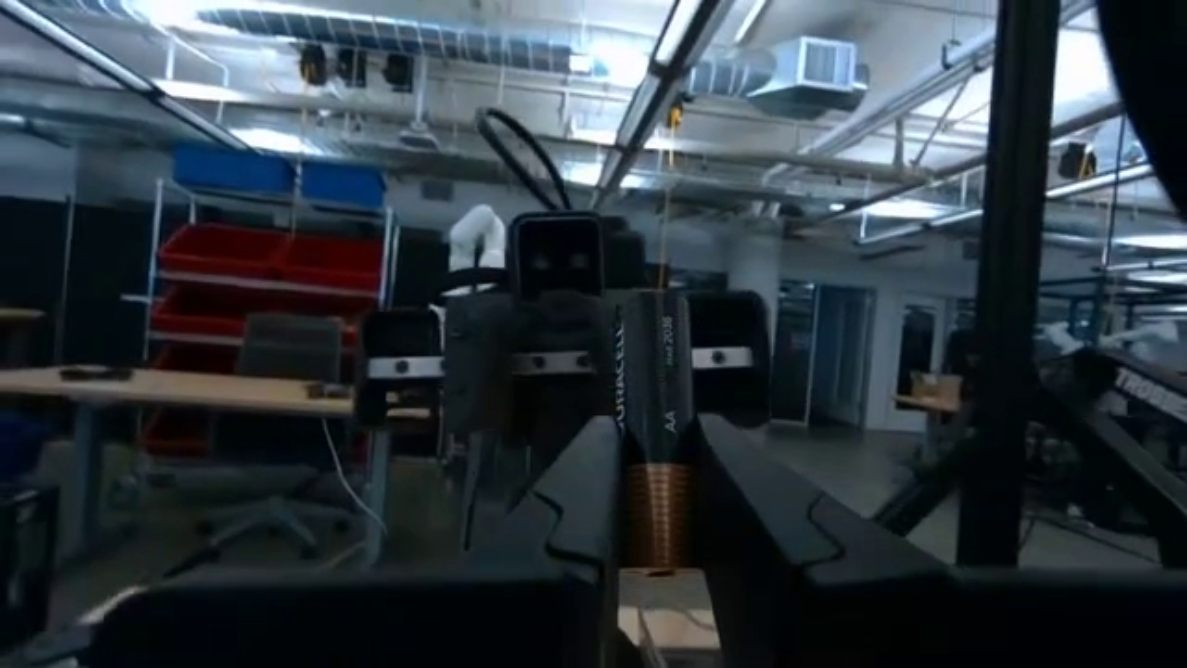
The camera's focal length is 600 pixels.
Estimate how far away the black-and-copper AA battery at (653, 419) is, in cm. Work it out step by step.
Actual size ≈ 4.6 cm
Edges: (651, 291), (657, 568)
Apparent size = sqrt((657 - 651)^2 + (568 - 291)^2) = 277 px
Depth = focal length * actual size / apparent size = 600 * 4.6 / 277 = 10.0 cm
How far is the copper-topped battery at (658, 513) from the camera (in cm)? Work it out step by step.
Actual size ≈ 1.5 cm
Edges: (657, 568), (659, 465)
Apparent size = sqrt((659 - 657)^2 + (568 - 465)^2) = 103 px
Depth = focal length * actual size / apparent size = 600 * 1.5 / 103 = 8.7 cm
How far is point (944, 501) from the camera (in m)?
0.500
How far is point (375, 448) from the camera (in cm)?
275.4
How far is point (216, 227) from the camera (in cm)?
329.3
